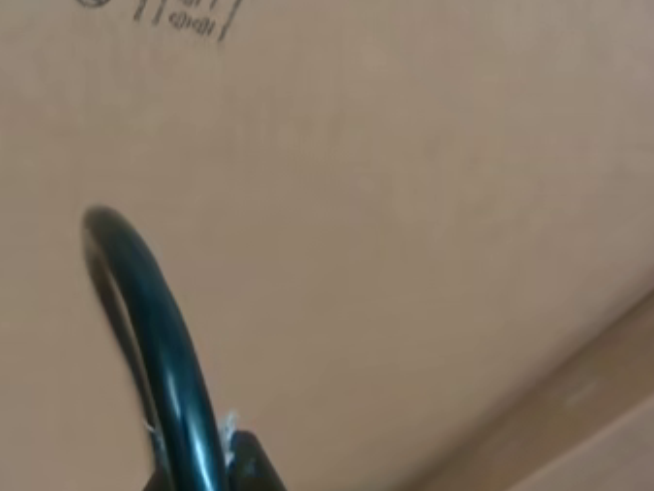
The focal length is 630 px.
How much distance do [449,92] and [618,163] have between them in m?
0.166

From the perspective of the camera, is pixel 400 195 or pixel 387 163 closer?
pixel 387 163

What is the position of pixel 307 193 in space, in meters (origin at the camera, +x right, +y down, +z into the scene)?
(-0.012, -0.029, 0.353)

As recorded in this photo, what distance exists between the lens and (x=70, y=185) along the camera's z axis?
289 mm

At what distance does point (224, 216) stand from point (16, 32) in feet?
0.485

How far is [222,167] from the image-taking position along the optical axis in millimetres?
316

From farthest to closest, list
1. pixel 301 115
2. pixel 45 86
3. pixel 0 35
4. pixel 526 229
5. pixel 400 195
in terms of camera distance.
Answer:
pixel 526 229 → pixel 400 195 → pixel 301 115 → pixel 45 86 → pixel 0 35

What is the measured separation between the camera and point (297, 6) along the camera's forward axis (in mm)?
266

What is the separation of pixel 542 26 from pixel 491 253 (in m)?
0.181

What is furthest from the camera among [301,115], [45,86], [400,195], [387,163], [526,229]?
[526,229]

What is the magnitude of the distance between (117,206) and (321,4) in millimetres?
138

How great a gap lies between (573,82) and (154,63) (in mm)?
233

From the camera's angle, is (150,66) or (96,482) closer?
(150,66)

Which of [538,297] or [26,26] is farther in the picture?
[538,297]

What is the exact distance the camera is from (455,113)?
351 millimetres

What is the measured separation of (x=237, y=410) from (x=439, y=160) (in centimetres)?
26.4

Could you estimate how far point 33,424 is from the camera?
42.5 centimetres

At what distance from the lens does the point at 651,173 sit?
1.530 ft

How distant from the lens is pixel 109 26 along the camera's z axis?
24.0 cm

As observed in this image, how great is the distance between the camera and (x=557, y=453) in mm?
637

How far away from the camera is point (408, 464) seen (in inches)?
28.50

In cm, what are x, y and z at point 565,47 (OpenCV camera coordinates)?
(12.1, -10.2, 34.5)

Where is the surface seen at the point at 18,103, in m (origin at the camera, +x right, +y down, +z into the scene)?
(-0.130, -0.060, 0.249)
